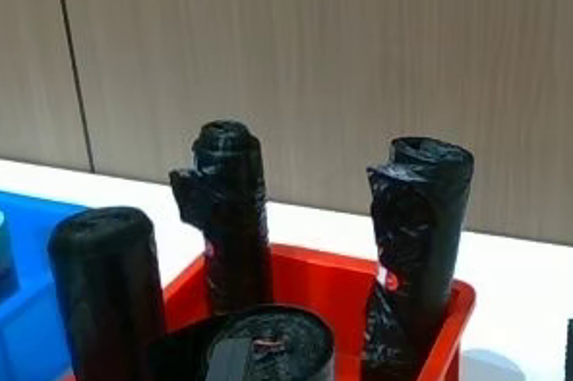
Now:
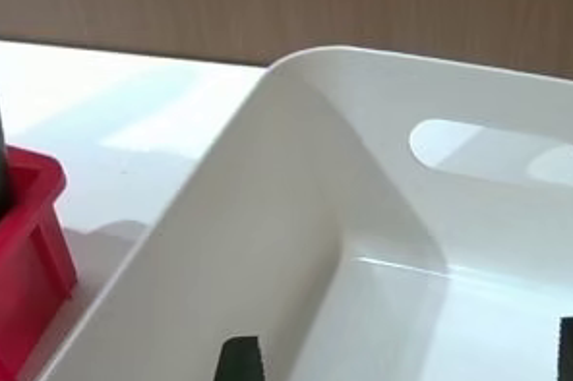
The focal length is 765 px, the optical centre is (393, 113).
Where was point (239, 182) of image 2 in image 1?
out of view
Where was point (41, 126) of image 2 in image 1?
hidden
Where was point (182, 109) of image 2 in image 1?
[496, 273]
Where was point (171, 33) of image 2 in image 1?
[479, 215]
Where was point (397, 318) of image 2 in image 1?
out of view
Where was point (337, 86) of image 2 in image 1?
out of view
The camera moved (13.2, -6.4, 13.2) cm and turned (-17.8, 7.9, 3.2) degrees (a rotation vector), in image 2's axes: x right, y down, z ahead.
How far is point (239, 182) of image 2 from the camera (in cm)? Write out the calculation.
Same point in image 1: out of view, so can't triangulate
Depth by eye: about 30.1 cm
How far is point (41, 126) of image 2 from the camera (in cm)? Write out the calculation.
Same point in image 1: hidden, so can't triangulate
Depth by eye: about 46.8 cm
